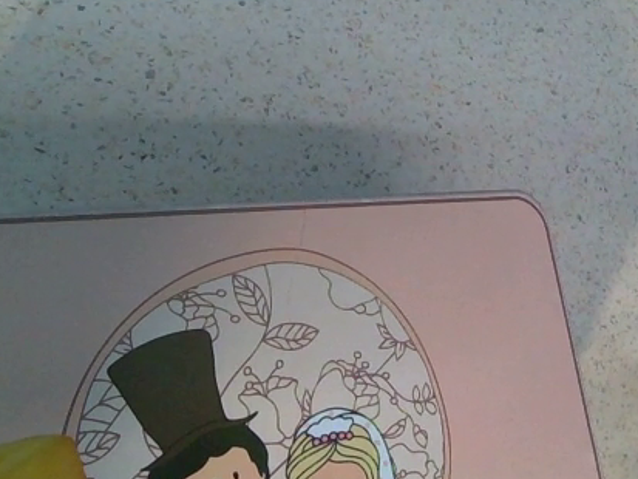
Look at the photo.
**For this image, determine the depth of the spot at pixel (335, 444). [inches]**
Roughly 7.2 inches

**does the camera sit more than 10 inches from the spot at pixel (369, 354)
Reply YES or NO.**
NO

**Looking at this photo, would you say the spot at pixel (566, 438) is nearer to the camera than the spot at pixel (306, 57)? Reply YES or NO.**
YES

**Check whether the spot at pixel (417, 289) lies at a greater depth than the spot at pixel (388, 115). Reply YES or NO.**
NO

